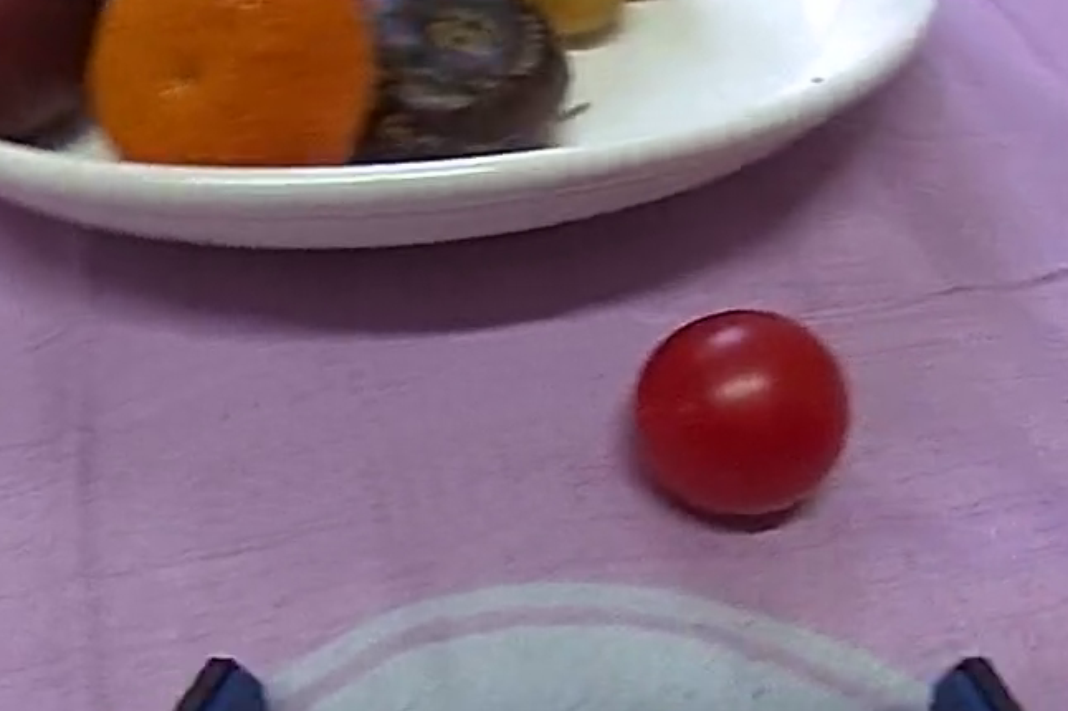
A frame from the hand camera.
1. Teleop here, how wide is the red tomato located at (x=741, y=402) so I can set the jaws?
2.9 centimeters
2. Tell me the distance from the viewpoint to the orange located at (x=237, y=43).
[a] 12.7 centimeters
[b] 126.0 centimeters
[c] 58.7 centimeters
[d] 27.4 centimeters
a
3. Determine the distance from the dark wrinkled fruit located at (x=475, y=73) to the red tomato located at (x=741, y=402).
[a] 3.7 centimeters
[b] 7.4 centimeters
b
